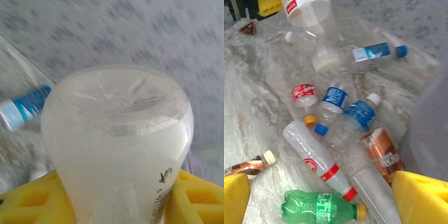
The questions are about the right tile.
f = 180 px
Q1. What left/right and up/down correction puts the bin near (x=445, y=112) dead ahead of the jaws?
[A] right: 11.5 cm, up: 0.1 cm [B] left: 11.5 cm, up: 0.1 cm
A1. [A]

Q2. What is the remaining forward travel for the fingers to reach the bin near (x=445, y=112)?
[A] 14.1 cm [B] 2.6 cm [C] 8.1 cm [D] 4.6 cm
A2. [C]

